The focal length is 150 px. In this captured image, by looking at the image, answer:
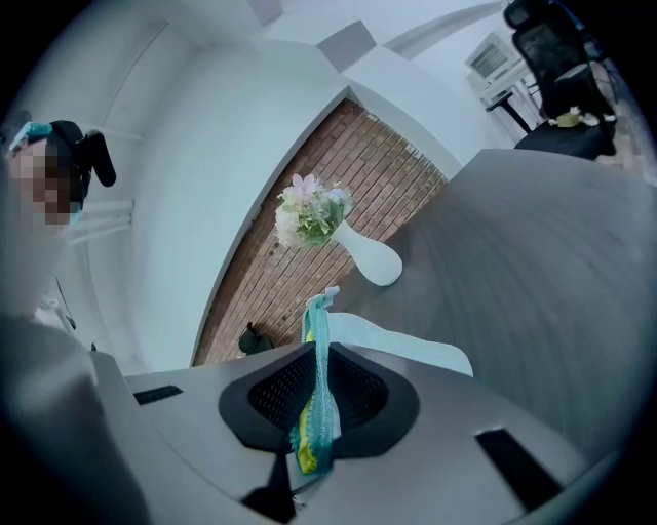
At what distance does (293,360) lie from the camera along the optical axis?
0.081 metres

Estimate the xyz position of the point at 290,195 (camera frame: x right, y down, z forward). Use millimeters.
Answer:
(-70, -143, 292)

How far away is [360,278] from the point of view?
1.986ft

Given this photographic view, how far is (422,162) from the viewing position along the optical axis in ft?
2.512

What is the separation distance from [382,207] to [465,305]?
827 mm

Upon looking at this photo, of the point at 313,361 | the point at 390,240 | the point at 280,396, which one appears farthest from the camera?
the point at 390,240

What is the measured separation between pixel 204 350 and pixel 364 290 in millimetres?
1998

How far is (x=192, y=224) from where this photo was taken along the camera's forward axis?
0.869 metres

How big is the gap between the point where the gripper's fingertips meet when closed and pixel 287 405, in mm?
48

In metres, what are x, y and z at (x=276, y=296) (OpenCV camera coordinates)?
(-0.356, 0.226, 1.107)

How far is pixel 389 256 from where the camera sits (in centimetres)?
36.5

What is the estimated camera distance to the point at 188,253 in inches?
36.69

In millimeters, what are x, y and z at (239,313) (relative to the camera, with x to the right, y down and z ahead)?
(-717, 397, 1186)

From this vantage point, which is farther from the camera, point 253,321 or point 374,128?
point 253,321

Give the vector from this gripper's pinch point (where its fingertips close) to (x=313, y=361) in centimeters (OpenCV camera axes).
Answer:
(-0.1, 1.4, -0.7)

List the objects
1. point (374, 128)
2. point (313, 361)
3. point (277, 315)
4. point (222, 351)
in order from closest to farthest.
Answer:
1. point (313, 361)
2. point (374, 128)
3. point (277, 315)
4. point (222, 351)

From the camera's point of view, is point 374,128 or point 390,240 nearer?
point 390,240

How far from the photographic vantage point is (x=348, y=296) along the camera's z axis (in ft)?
1.938

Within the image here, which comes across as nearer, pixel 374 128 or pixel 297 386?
pixel 297 386

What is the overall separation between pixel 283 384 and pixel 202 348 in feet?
6.979

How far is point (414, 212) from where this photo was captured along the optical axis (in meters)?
0.861

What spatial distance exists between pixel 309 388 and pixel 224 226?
1039mm

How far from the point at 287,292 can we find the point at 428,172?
4.066ft

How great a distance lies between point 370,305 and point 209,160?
1218 millimetres

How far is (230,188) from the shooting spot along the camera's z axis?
79.3cm

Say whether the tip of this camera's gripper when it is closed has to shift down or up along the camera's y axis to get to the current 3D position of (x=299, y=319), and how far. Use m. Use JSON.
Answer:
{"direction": "down", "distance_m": 0.353}

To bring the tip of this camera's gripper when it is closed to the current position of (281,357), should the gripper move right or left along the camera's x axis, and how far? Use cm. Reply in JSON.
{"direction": "left", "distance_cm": 1.9}
